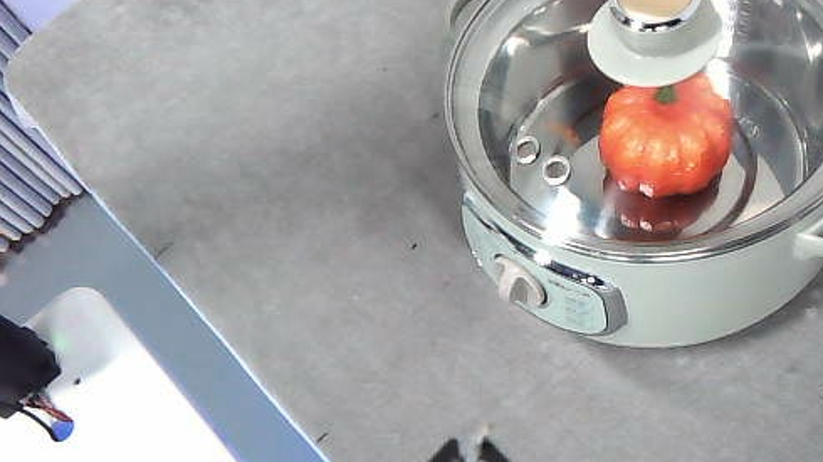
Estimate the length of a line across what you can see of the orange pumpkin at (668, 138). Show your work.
True size ~ 7.9 cm
Endpoints: (600, 151), (732, 126)
Size in the image = sqrt((732 - 600)**2 + (151 - 126)**2) = 134 px
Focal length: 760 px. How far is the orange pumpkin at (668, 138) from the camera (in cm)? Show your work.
Distance = focal length * true size / size in the image = 760 * 7.9 / 134 = 44.8 cm
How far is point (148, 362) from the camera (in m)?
0.575
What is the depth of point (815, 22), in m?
0.438
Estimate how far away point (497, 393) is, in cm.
51.3
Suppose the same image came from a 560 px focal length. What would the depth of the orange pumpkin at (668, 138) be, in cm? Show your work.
Distance = focal length * true size / size in the image = 560 * 7.9 / 134 = 33.0 cm
